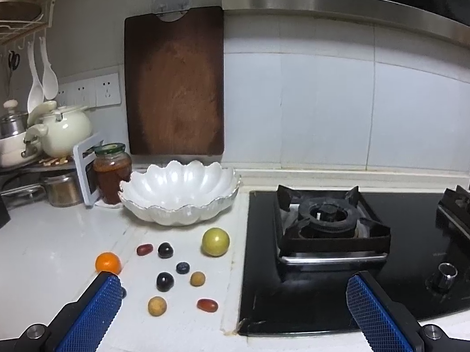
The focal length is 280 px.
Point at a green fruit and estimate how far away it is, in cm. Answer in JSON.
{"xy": [216, 241], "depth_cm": 45.4}
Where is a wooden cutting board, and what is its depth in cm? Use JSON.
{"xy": [172, 60], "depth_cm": 62.4}
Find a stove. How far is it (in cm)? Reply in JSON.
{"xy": [301, 263], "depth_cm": 43.5}
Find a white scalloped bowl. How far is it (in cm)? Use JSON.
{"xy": [175, 195], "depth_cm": 69.2}
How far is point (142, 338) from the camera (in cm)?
30.6
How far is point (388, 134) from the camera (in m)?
0.675
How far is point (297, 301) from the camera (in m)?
0.359
